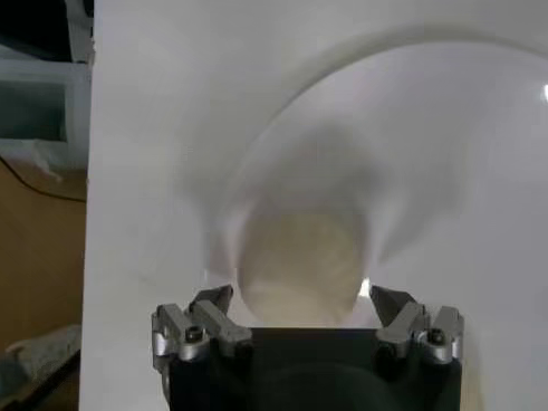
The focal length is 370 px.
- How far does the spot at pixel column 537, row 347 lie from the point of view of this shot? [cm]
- Roughly 25.1 cm
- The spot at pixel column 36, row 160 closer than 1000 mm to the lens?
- Yes
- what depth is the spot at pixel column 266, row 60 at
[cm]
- Roughly 26.1 cm
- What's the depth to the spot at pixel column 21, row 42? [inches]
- Roughly 27.4 in
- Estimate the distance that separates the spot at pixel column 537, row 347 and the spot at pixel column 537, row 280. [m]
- Roughly 0.048 m
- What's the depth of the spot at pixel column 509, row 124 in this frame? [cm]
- Roughly 23.9 cm
